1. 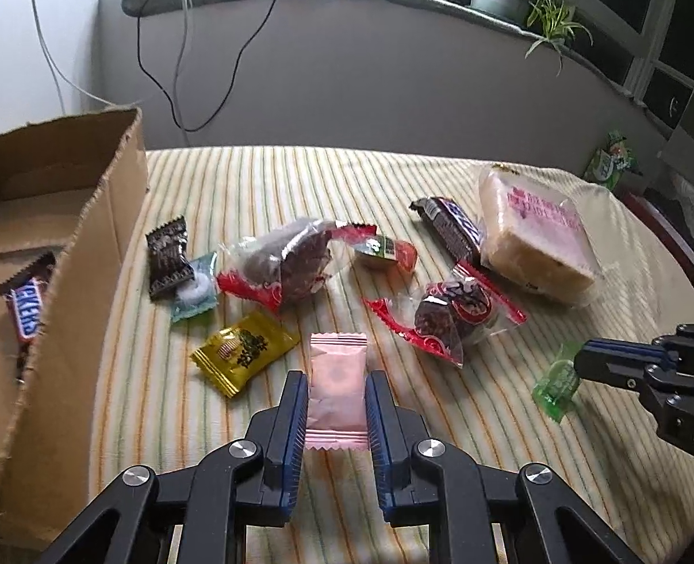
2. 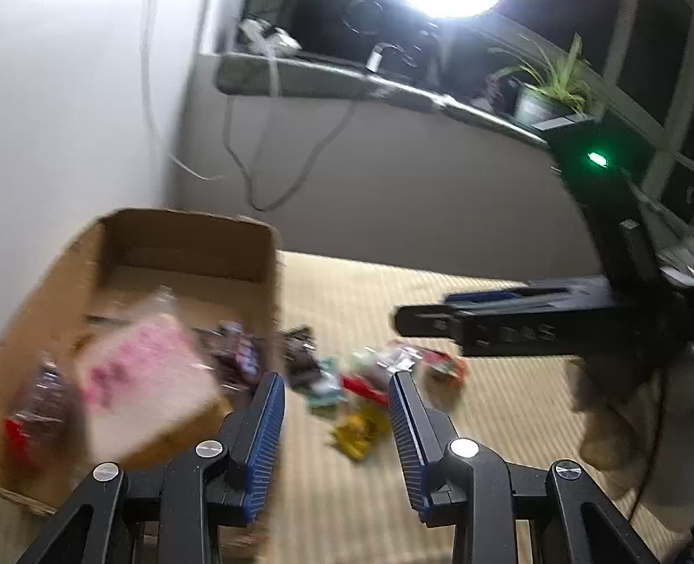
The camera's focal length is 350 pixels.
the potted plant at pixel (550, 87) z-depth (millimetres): 646
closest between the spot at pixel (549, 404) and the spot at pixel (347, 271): spot at pixel (549, 404)
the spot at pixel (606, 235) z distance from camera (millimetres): 117
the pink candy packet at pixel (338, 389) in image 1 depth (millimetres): 121
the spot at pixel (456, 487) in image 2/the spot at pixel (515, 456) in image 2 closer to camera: spot at pixel (456, 487) in image 2
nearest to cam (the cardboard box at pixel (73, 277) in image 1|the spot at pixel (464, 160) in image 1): cardboard box at pixel (73, 277) in image 1
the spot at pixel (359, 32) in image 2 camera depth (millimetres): 1153
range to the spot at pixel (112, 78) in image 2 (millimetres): 283
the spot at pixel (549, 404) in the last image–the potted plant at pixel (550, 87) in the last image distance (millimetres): 738
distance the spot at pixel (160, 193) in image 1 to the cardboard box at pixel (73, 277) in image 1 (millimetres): 149
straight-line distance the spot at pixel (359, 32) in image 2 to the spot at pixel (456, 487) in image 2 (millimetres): 1502
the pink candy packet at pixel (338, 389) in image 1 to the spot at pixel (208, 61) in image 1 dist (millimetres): 595
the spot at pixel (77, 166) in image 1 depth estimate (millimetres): 206
